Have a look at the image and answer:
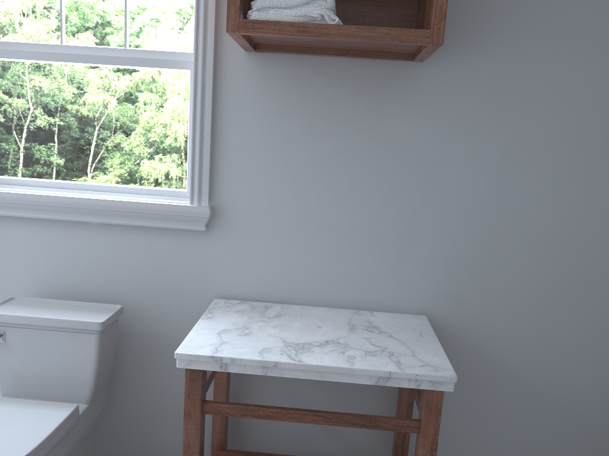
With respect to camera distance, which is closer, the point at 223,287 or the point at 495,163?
the point at 495,163

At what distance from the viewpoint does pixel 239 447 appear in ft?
7.21

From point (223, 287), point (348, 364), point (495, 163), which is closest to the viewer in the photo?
point (348, 364)

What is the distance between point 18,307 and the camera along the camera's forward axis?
1959mm

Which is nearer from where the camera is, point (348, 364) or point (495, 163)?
point (348, 364)

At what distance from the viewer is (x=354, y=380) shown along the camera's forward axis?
1.54m

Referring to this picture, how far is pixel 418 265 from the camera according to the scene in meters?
2.03

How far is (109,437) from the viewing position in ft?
7.30

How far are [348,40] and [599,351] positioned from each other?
1.52 metres

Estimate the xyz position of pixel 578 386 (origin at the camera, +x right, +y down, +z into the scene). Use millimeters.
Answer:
(1079, 623, 2073)

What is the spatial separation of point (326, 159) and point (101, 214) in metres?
0.89

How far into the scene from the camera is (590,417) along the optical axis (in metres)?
2.09

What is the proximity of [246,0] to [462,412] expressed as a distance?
5.70ft

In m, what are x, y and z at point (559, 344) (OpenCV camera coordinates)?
(0.99, 0.45, 2.05)

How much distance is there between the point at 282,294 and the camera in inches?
81.8

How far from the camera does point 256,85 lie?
1.95 m

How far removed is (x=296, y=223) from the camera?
79.8 inches

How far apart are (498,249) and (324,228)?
0.67 m

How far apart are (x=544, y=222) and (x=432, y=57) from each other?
74 cm

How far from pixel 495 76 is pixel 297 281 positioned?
1.05m

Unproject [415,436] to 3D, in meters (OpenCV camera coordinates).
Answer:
(0.45, 0.85, 2.15)

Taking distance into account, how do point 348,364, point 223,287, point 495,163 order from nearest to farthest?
1. point 348,364
2. point 495,163
3. point 223,287

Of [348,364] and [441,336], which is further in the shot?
[441,336]
